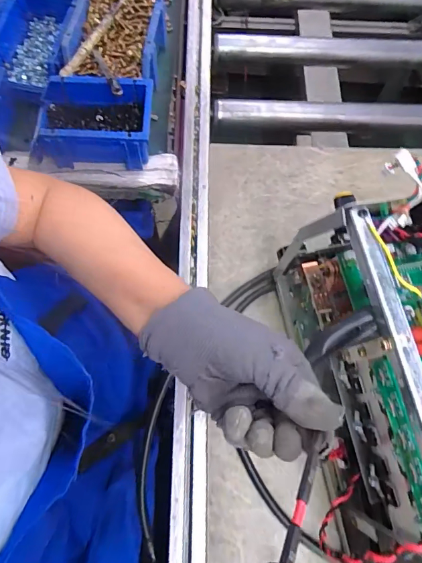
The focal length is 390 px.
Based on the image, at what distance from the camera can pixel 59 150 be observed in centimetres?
51.2

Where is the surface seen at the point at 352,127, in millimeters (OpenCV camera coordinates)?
(248, -270, 669)

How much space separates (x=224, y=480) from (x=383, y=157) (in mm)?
493

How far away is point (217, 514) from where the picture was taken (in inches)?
17.92

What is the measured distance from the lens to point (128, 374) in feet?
1.727

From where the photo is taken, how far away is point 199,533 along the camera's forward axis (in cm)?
45.1

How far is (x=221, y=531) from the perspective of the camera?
0.448 meters

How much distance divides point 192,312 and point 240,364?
0.046 m

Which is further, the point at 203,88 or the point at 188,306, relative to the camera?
the point at 203,88

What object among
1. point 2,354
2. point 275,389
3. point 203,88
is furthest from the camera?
point 203,88

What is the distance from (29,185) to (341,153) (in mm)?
462

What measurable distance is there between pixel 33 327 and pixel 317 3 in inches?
32.87

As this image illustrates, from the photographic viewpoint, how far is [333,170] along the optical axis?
1.922 ft

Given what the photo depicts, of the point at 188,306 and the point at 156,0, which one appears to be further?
the point at 156,0

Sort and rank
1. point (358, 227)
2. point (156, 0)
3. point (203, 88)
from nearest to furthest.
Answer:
point (358, 227), point (156, 0), point (203, 88)

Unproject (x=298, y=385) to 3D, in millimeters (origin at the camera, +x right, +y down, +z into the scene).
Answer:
(54, 63, 244)

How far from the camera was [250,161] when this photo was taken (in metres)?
0.590

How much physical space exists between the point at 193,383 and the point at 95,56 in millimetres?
499

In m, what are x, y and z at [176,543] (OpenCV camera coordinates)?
(-0.037, 0.285, 0.447)

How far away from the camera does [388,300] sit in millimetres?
285

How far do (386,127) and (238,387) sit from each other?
1.934 feet

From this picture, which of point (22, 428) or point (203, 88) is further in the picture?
point (203, 88)

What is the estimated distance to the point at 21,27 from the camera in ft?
1.976
